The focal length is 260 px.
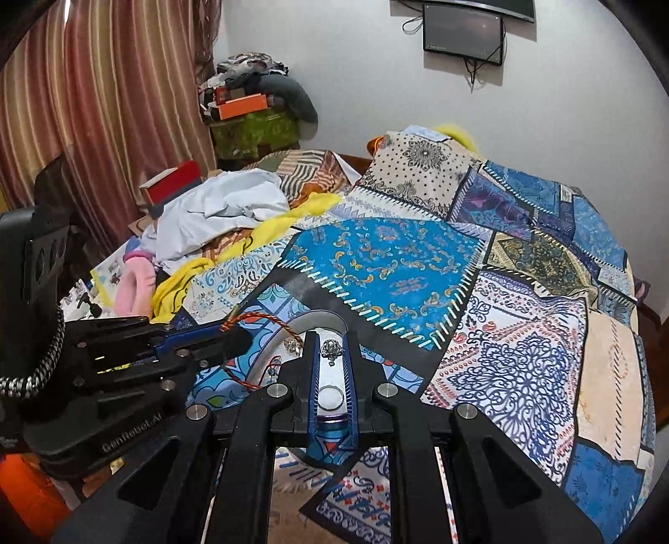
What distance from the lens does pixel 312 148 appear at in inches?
66.09

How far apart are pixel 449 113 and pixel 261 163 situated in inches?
39.41

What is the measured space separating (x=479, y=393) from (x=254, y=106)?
156.0 centimetres

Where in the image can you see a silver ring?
(331, 396)

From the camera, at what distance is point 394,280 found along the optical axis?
0.290 meters

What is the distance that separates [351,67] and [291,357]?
159.0 cm

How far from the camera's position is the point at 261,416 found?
0.065 meters

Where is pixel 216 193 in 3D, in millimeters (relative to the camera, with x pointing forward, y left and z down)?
(749, 351, -269)

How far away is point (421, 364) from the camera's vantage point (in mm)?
220

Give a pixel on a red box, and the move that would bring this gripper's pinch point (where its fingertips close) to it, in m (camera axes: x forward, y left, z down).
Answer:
(172, 184), offset (0.808, 0.676, -0.441)

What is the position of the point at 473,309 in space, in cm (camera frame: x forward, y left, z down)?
(25.2, -16.4, 3.6)

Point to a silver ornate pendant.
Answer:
[331,350]

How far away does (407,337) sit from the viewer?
0.796ft

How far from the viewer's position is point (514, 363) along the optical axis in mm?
169

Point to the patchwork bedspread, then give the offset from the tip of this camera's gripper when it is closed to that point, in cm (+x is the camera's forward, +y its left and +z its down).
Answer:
(460, 272), offset (16.1, -16.6, -4.2)

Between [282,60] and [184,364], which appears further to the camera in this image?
[282,60]

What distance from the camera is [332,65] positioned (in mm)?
1173

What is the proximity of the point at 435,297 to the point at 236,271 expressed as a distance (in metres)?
0.254

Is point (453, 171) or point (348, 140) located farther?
point (348, 140)

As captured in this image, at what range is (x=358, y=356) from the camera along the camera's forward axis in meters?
0.099

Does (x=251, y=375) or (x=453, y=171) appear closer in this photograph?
(x=251, y=375)
